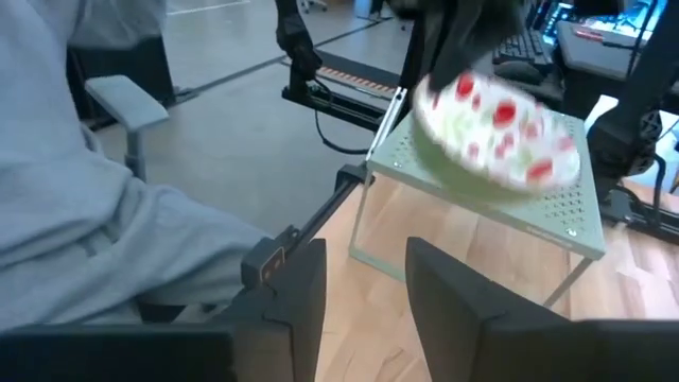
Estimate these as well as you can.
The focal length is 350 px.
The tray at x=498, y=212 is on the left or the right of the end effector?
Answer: right
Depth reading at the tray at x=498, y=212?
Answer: 33.1 cm
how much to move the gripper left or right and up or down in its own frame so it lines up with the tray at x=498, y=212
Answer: right: 14.5 cm, down: 7.7 cm
